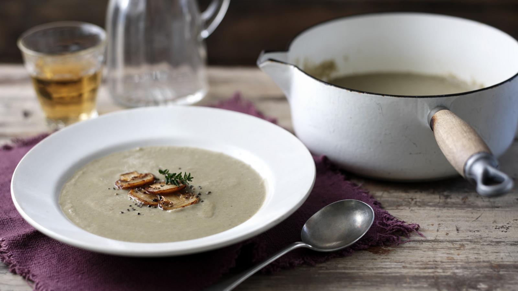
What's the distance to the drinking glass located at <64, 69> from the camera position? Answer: About 78.5 cm.
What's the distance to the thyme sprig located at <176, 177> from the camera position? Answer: About 63.4 cm.
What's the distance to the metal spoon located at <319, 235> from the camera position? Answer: About 60.7 cm.
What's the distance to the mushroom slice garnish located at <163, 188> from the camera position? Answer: About 63.3 cm.
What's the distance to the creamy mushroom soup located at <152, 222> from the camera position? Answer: About 59.8 cm.
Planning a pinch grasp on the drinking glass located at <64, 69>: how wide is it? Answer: About 7.0 cm.
